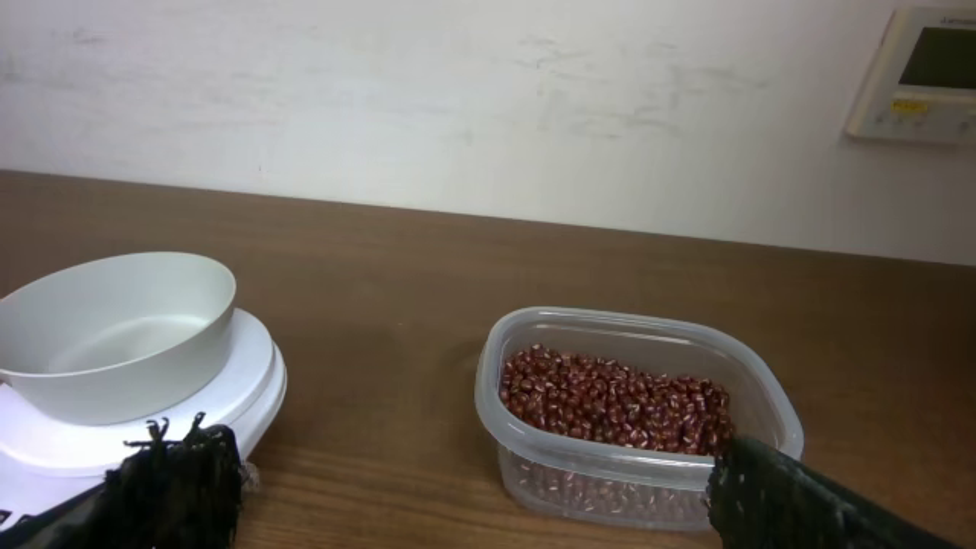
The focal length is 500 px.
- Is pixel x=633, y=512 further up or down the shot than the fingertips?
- Pixel x=633, y=512 is further down in the shot.
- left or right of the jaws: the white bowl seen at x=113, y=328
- Confirmed: left.
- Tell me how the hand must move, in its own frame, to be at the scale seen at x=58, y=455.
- It's 21.4 centimetres left, 11.4 centimetres down and 11.3 centimetres forward in the gripper's frame.
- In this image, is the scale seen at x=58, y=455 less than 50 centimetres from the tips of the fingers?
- yes
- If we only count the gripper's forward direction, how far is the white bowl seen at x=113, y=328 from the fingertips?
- 19.8 centimetres or so.
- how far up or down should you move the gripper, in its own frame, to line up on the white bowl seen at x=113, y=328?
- It's 9.1 centimetres down in the gripper's frame.
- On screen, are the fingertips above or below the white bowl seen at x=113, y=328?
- The fingertips appear below the white bowl seen at x=113, y=328 in the image.
